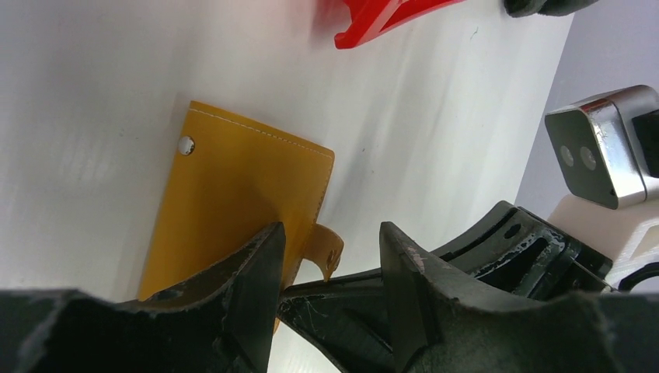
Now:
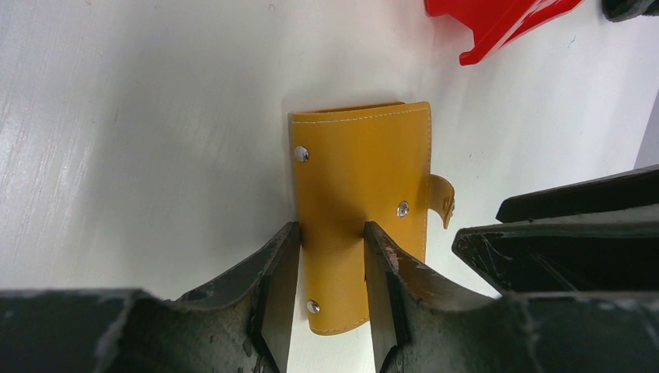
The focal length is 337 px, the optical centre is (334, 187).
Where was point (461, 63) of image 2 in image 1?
[338, 46]
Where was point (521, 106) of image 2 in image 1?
[422, 96]
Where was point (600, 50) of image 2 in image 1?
[502, 45]
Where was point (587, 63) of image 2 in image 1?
[489, 56]
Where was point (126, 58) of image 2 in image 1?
out of view
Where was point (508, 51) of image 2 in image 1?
[407, 37]
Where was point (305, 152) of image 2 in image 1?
moved
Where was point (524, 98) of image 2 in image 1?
[425, 88]
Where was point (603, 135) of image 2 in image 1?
[503, 127]
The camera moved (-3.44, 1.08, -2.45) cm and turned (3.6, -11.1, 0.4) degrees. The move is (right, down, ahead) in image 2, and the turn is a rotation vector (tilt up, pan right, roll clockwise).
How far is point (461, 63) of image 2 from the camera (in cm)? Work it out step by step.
Same point in image 1: (338, 46)
Lens distortion: small
With the camera's turn undone = (338, 46) rotated by (-3.6, 11.1, -0.4) degrees = (402, 67)
Shift in x = 402 - 461 = -59 px
Pixels from centre = 402 - 334 = 68 px
Depth = (focal length * move right - pixels from centre * move ahead) / shift = (337 * (-3.44) - 68 * (-2.45)) / (-59) = (-1159.28 - (-166.6)) / (-59) = -992.68 / (-59) = 16.8 cm
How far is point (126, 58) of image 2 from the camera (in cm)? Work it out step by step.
Same point in image 1: out of view, so can't triangulate
Depth by eye: about 10.1 cm
